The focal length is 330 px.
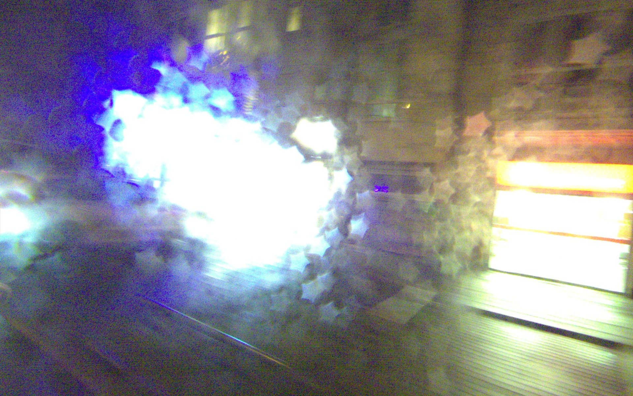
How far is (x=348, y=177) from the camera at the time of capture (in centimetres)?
392

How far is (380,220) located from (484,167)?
4.58 meters

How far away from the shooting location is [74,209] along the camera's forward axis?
5603mm

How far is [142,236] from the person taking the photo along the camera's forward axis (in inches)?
262

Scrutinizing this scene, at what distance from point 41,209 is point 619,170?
38.6ft

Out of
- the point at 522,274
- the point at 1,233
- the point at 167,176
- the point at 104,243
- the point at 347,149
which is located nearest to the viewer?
the point at 347,149

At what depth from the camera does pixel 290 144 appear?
1260 cm

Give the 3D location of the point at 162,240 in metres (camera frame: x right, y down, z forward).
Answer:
(-3.42, 0.72, 7.16)

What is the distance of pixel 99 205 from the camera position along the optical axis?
594 cm

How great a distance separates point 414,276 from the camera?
19.3 feet

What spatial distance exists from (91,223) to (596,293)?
10.7 meters

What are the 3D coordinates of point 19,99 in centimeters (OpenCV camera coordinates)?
(-1876, -648, 2049)

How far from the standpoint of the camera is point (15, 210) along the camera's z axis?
16.3 feet

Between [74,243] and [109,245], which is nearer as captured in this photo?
[74,243]

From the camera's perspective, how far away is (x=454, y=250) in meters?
5.59

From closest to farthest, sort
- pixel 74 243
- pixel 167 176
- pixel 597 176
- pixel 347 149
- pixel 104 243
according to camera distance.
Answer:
pixel 347 149 → pixel 74 243 → pixel 104 243 → pixel 597 176 → pixel 167 176

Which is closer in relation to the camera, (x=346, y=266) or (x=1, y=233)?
(x=1, y=233)

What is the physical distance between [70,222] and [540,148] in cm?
1055

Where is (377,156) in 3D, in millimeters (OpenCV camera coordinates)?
(1819, -1465, 9882)

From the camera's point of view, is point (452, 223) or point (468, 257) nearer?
point (452, 223)

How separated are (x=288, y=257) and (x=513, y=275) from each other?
615 cm

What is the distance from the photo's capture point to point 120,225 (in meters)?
6.26

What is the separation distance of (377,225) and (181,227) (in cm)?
444
